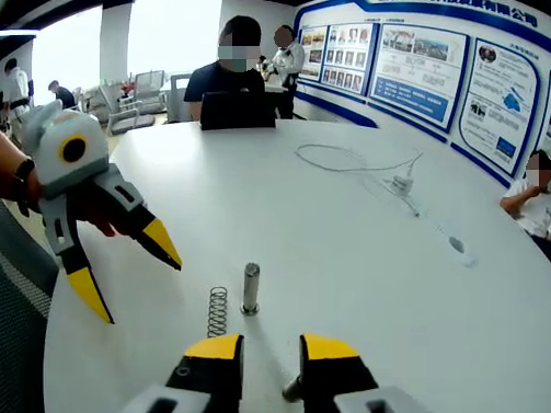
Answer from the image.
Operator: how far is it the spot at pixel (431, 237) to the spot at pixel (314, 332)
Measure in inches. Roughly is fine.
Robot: 11 inches
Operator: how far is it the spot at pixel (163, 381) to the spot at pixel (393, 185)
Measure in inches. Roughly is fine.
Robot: 19 inches
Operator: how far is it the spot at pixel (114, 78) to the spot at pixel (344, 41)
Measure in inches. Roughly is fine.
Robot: 159 inches
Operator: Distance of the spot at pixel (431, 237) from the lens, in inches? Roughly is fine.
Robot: 13 inches
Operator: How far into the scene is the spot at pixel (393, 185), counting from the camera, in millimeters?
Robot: 425 millimeters
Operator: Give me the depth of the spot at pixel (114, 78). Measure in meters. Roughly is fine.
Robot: 3.07 meters
